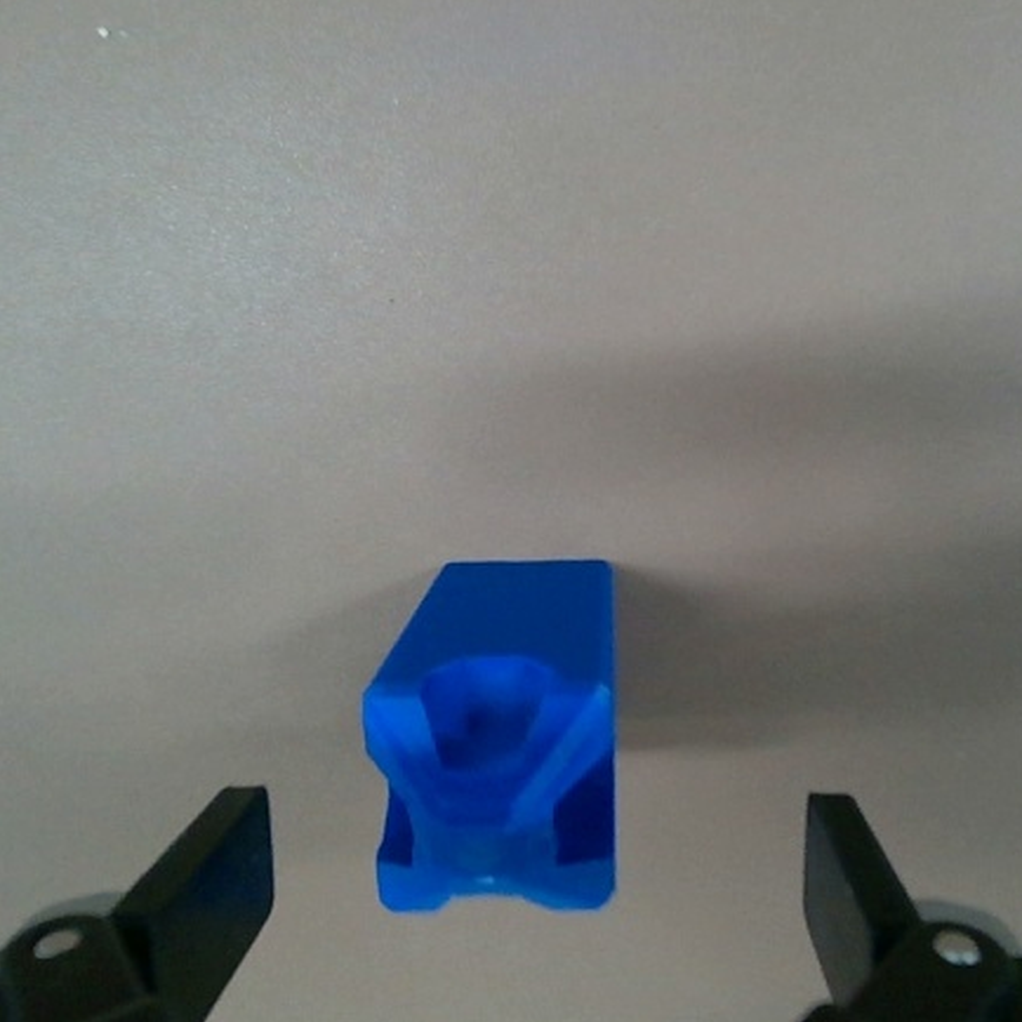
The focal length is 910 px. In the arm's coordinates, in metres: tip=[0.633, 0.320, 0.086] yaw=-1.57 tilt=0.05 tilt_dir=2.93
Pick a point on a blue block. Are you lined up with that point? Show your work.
Blue block: pixel (488, 712)
Going straight down, the gripper lands at: (555, 787)
Error right in the image: about -0.013 m
Error up in the image: about 0.008 m
Image right, in the arm's axes = (cos(yaw), sin(yaw)) = (cos(-1.57), sin(-1.57)) = (0.001, -1.000)
Image up, in the arm's axes = (-sin(yaw), cos(yaw)) = (1.000, 0.001)
Move = error right * image right + error up * image up = -0.013 * (0.001, -1.000) + 0.008 * (1.000, 0.001) = (0.008, 0.013) m
Goal = tip + move = (0.633, 0.320) + (0.008, 0.013) = (0.641, 0.333) m
Distance to move = sqrt(0.008^2 + 0.013^2) = 0.015 m
Lined up (within 0.02 m)? 0.015 < 0.02, so yes
